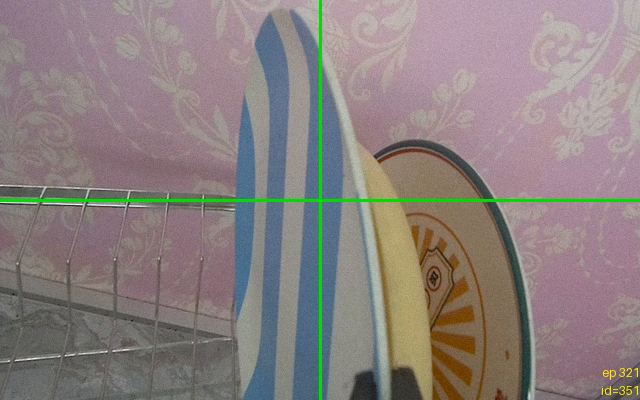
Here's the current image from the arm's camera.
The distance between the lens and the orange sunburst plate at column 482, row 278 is 0.199 m.
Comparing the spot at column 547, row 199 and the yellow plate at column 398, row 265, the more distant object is the spot at column 547, row 199.
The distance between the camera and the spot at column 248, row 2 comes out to 0.377 m.
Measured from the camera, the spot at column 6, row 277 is 0.629 m away.
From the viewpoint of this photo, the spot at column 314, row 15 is 0.375 m away.
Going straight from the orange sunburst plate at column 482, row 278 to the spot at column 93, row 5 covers 0.394 m.
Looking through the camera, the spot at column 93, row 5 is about 0.400 m away.
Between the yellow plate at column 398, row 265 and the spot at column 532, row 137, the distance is 0.350 m.
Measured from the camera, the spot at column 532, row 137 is 0.418 m away.
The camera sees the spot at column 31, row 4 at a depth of 0.408 m.
